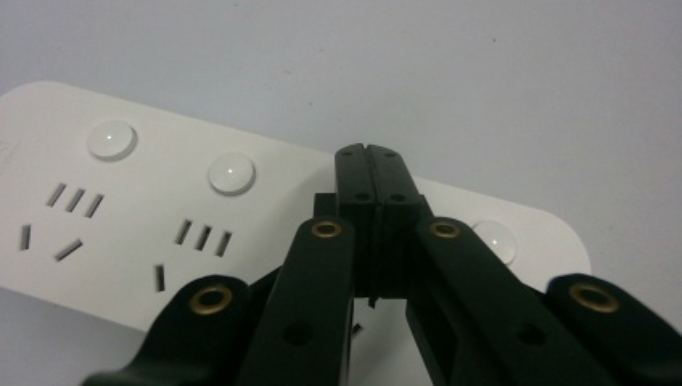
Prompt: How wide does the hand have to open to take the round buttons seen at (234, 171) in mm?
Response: Something like 15 millimeters.

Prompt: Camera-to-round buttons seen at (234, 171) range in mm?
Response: It's 112 millimeters away.

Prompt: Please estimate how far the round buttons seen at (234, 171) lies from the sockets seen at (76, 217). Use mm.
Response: Best guess: 48 millimeters.

